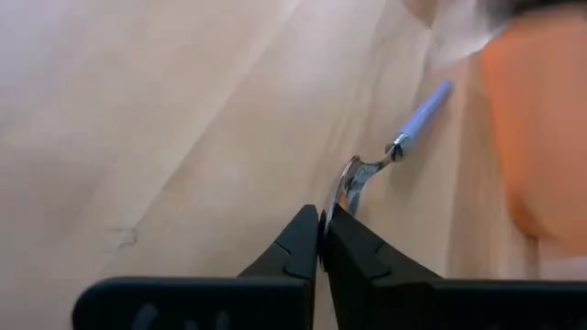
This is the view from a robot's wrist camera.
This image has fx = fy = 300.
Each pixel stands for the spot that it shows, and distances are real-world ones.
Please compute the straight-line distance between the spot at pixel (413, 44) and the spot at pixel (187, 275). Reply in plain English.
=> Taking depth into account, the spot at pixel (413, 44) and the spot at pixel (187, 275) are 207 millimeters apart.
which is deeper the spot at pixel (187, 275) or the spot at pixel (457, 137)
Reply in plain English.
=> Of the spot at pixel (187, 275) and the spot at pixel (457, 137), the one with the larger depth is the spot at pixel (457, 137).
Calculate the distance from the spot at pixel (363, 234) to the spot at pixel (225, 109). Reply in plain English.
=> The segment joining the spot at pixel (363, 234) and the spot at pixel (225, 109) has a length of 74 millimeters.
